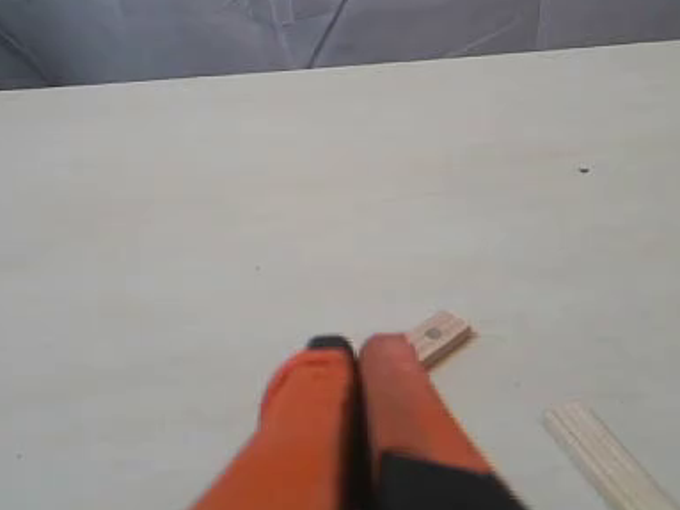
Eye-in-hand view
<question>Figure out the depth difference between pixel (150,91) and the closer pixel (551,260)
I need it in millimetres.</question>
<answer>Relative to the camera, pixel (150,91) is deeper than pixel (551,260) by 180 mm.</answer>
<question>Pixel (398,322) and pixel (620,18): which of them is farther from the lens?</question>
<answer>Measured from the camera, the farther of pixel (398,322) and pixel (620,18) is pixel (620,18).</answer>
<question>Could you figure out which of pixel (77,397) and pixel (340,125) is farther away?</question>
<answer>Checking pixel (77,397) against pixel (340,125), the farther from the camera turns out to be pixel (340,125).</answer>
